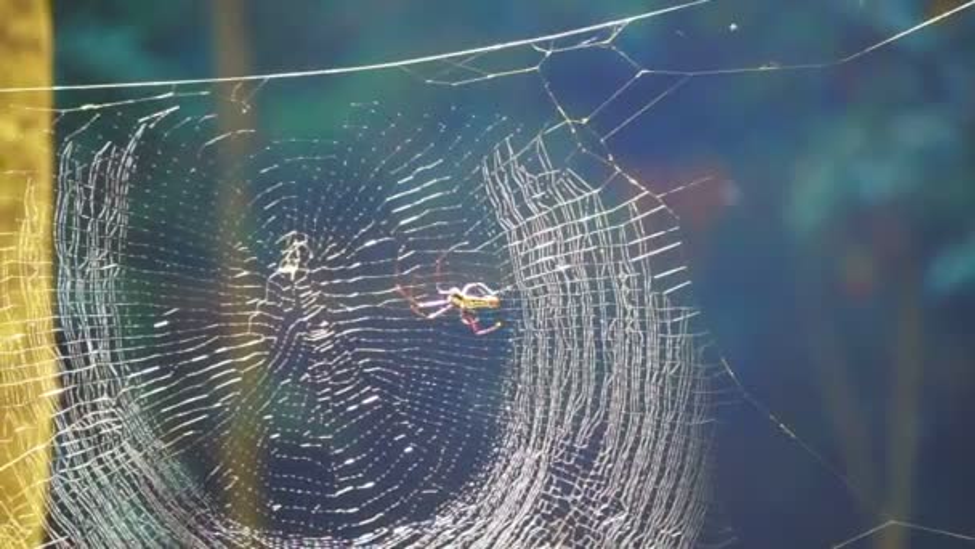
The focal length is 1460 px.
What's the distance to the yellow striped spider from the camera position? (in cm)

That's 39.4cm.

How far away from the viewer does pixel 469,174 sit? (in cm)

Estimated at 39.1cm.

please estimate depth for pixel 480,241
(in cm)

Roughly 39.3cm from the viewpoint.

